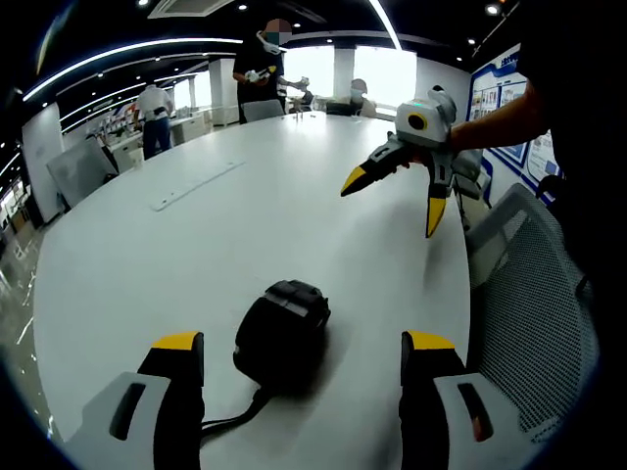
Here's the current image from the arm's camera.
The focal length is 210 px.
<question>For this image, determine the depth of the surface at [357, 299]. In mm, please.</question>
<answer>Approximately 235 millimeters.</answer>
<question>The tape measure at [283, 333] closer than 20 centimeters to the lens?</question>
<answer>Yes.</answer>
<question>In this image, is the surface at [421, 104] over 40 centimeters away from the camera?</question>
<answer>No.</answer>
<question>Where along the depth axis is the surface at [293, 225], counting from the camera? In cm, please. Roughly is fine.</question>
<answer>Approximately 34 centimeters.</answer>
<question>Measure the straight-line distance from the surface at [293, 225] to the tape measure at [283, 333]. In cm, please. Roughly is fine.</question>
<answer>Approximately 24 centimeters.</answer>
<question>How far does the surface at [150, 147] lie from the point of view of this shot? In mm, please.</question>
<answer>Approximately 1862 millimeters.</answer>
